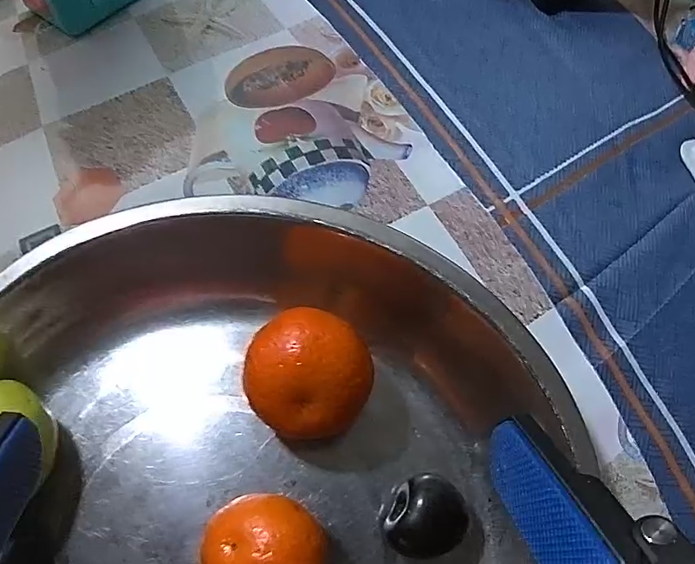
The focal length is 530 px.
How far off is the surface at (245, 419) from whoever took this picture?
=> About 17 cm
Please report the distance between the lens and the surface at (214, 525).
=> About 14 cm
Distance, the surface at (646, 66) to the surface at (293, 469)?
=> About 30 cm
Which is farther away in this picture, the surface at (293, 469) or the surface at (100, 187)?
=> The surface at (100, 187)
